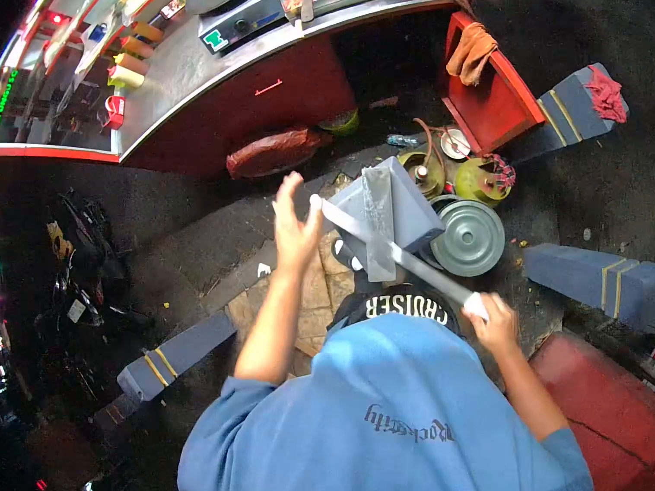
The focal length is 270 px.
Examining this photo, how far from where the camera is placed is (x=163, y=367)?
0.950 metres

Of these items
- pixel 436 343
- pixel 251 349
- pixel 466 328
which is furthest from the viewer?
pixel 466 328

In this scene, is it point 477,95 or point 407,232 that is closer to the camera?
point 407,232

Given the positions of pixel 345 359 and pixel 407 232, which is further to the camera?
pixel 407 232

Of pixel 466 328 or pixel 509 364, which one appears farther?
pixel 466 328

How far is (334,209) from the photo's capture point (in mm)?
466

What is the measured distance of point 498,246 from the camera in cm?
89.3

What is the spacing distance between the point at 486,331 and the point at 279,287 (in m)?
0.393

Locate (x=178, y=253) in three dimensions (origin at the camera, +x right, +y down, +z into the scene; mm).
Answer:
(-1217, 52, 1921)

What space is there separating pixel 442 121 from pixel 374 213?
124.6 centimetres

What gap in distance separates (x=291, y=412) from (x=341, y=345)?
0.216 meters

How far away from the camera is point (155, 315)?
6.682 feet

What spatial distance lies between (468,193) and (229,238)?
150.6cm

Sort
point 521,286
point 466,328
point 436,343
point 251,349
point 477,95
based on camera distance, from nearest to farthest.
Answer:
point 436,343 < point 251,349 < point 466,328 < point 477,95 < point 521,286

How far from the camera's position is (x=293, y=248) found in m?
0.437

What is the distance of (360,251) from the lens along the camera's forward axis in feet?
1.540

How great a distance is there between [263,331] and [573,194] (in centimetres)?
202.6

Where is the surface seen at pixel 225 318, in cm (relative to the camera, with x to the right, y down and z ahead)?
(-66.6, 45.8, 157.9)

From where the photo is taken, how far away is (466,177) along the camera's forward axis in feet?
3.435

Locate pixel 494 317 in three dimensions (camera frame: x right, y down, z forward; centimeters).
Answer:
(30.9, 13.6, 41.5)

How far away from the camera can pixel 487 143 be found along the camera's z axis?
922mm

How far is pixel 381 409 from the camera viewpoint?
228mm

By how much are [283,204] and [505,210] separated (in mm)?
1277
